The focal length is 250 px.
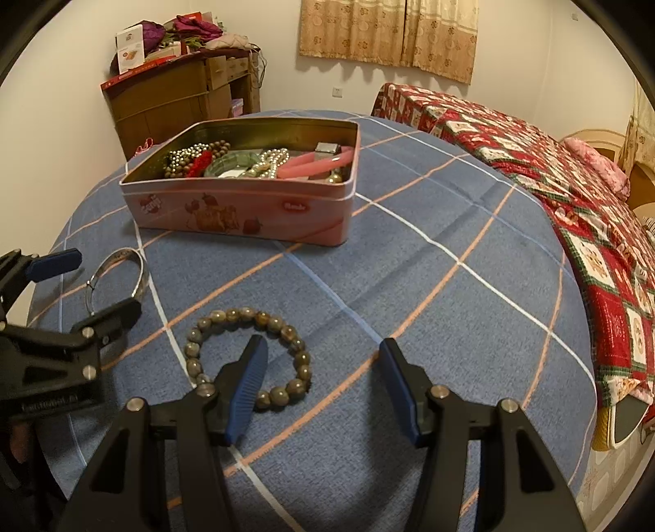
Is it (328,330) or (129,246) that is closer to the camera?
(328,330)

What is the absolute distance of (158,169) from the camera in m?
0.20

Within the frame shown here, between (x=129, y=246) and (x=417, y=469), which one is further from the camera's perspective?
(x=129, y=246)

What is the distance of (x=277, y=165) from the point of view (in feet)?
0.75

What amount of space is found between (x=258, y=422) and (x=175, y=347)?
6.4 centimetres

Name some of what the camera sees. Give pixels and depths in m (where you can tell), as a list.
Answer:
- bead bracelet (275, 325)
- tin (246, 213): 0.163 m

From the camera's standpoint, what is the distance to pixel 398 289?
152 millimetres

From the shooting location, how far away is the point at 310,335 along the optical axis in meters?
0.13

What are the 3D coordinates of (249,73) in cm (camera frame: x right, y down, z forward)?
(-51.4, -150.6, 132.5)

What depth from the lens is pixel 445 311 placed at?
0.14 m

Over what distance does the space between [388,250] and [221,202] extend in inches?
4.79

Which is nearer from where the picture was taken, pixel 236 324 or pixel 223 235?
pixel 236 324

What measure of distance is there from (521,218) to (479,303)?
5.77 inches

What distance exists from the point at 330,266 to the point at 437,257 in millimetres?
79

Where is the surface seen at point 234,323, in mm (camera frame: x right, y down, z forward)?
(-48, 25, 134)

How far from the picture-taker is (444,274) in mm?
159

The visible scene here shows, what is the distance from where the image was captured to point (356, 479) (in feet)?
0.27

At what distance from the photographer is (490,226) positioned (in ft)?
0.63
